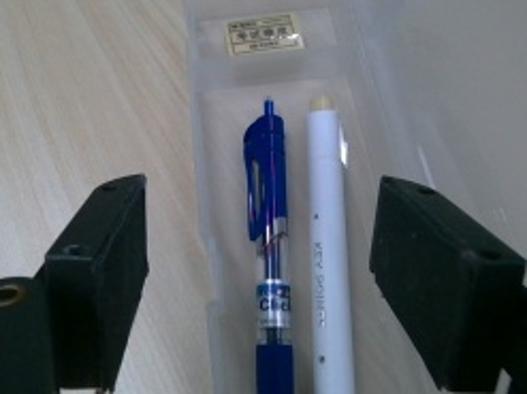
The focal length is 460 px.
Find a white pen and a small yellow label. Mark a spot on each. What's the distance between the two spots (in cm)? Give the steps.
White pen: at (331, 239), depth ≈ 15.9 cm
Small yellow label: at (261, 35), depth ≈ 21.3 cm
Difference across the image ≈ 8.9 cm
Depth difference = 21.3 - 15.9 = 5.4 cm
Distance = sqrt(difference across the image^2 + depth difference^2) = sqrt(8.9^2 + 5.4^2) = 10.4 cm
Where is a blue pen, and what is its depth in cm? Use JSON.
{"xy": [269, 228], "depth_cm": 16.3}
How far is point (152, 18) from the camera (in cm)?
22.4
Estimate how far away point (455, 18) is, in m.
0.14
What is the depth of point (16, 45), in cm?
22.1
